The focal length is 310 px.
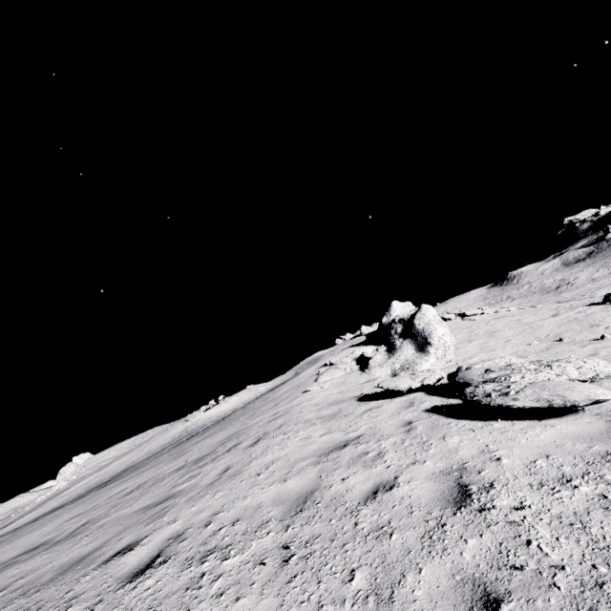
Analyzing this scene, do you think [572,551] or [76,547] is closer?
[572,551]

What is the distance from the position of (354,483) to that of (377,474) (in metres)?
0.37

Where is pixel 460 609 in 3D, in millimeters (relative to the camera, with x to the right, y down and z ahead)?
(1066, 2090, 2100)

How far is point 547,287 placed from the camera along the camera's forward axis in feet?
178

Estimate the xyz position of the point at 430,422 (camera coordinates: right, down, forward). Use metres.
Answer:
(2.37, 2.22, 5.81)

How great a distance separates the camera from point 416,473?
414 centimetres

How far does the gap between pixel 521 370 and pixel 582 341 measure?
6.96m

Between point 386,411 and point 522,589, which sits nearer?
point 522,589

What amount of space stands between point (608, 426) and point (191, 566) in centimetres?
562

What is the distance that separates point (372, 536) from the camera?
3184 mm

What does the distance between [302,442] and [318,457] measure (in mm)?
1258

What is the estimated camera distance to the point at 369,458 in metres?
5.07

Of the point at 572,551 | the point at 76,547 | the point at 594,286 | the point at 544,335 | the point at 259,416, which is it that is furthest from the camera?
the point at 594,286

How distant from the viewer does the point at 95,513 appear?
8.15 meters

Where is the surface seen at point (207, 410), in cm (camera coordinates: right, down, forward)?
(-1452, 1566, 4534)

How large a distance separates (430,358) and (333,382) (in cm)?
405

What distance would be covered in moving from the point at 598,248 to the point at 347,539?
97.9 metres

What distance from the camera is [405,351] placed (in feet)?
40.9

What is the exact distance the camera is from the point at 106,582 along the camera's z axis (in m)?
4.05

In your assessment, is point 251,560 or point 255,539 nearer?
point 251,560

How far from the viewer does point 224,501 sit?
5.14 m

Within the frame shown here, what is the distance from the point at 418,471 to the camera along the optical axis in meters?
4.18

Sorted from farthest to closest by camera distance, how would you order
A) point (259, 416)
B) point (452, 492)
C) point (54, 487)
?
point (54, 487) > point (259, 416) > point (452, 492)
